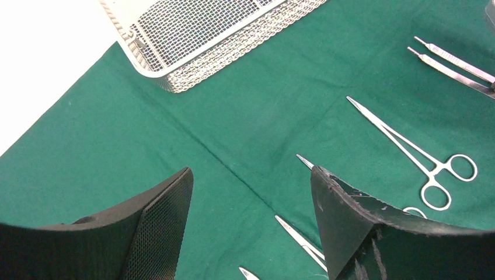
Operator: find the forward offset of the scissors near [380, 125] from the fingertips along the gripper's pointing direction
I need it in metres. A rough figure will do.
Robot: 0.13 metres
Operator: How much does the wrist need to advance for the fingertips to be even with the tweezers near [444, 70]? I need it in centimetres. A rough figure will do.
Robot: 18 centimetres
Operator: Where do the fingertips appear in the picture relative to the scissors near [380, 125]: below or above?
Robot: Below
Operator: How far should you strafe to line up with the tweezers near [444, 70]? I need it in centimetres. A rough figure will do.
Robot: Right: 24 centimetres
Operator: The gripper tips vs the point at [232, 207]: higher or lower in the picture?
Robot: Higher
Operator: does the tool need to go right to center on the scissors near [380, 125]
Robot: Yes
